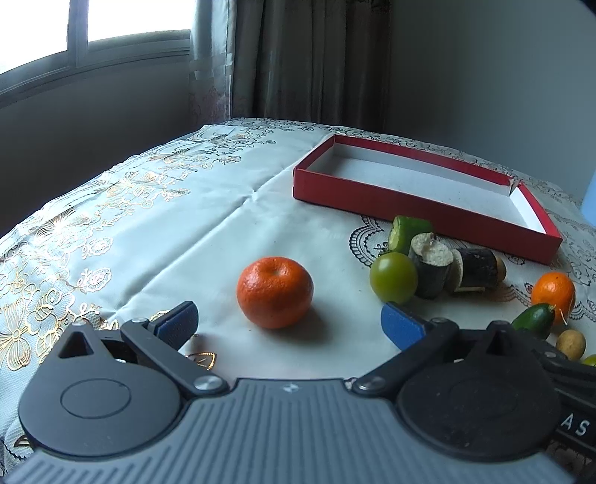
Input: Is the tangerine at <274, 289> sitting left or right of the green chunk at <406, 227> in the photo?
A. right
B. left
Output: B
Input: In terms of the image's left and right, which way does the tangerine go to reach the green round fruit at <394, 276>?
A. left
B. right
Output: B
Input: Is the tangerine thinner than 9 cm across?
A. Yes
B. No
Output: A
